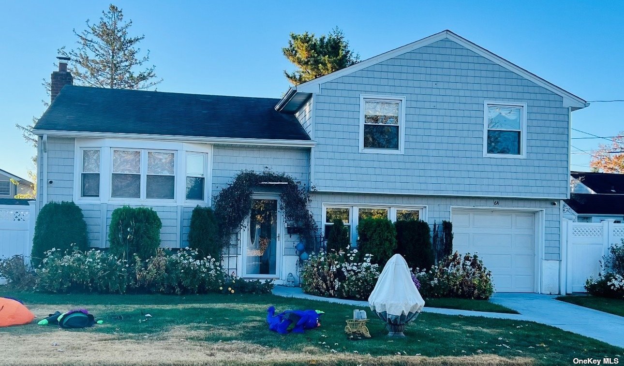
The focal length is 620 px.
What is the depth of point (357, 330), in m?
8.602
